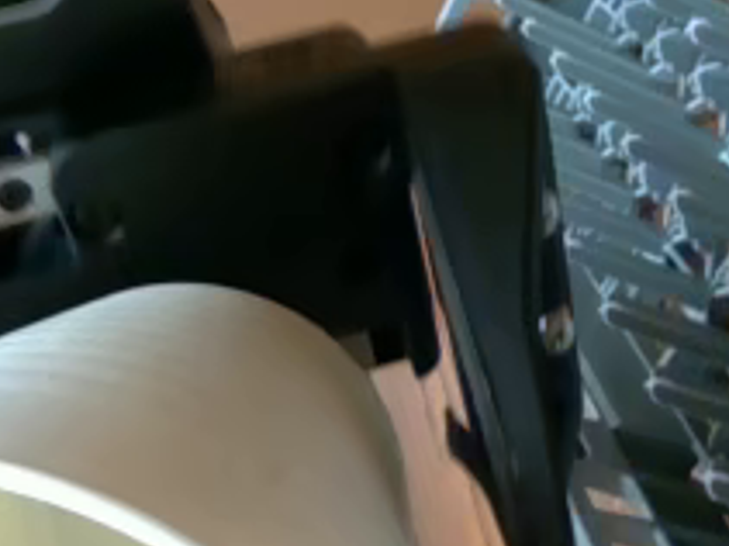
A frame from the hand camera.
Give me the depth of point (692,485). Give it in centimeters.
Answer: 45.1 cm
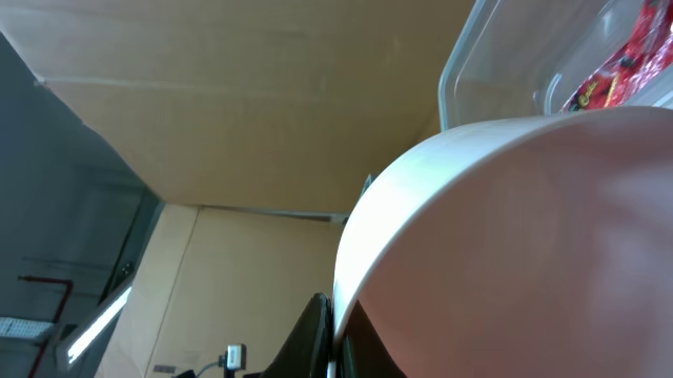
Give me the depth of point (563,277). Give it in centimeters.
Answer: 13.4 cm
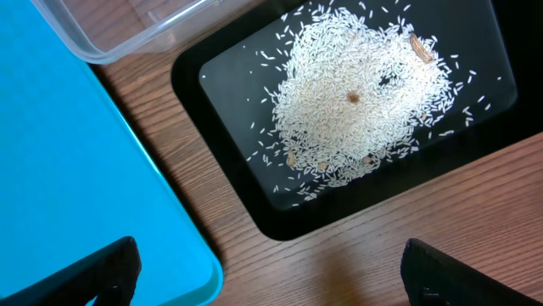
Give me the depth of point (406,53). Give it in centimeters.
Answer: 24.2 cm
